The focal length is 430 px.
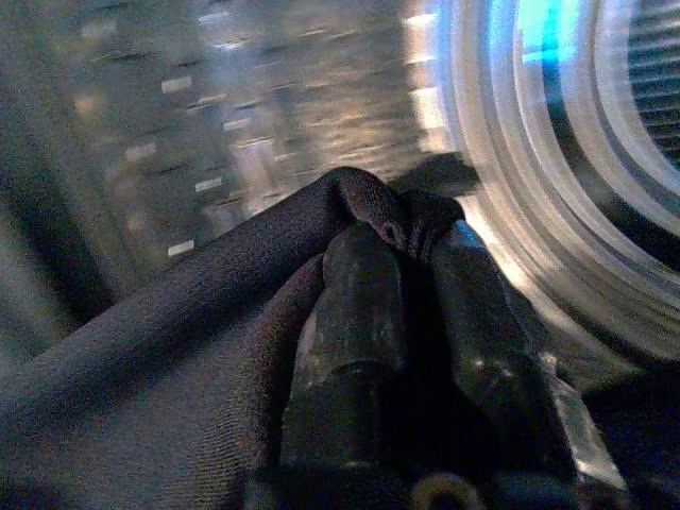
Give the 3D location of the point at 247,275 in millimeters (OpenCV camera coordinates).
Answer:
(-21, 6, 99)

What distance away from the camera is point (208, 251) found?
10.0 cm

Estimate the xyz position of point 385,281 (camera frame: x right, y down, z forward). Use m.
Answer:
(0.007, 0.005, 0.070)

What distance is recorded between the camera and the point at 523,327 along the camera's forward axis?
0.065 metres

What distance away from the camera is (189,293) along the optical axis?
9.9 centimetres

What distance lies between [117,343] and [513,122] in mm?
422

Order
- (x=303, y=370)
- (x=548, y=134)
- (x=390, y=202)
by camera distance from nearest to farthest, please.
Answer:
(x=303, y=370), (x=390, y=202), (x=548, y=134)

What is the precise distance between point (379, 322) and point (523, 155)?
423mm

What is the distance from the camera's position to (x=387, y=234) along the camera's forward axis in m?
0.089

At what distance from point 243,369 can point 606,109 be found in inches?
18.24

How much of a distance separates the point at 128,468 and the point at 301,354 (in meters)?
0.070

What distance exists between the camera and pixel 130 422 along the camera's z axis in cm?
10.8

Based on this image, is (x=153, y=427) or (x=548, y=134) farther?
(x=548, y=134)

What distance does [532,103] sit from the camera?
0.421m

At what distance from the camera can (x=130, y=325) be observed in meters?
0.101

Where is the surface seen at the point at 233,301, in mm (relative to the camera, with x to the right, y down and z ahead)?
(-25, 12, 99)

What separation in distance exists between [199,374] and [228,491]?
38mm

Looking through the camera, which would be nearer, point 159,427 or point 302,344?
point 302,344

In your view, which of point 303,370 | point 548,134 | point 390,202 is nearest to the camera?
point 303,370

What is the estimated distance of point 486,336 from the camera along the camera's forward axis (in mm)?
62

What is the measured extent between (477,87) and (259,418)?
0.423 meters

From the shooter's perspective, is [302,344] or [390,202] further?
[390,202]

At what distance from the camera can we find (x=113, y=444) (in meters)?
0.108
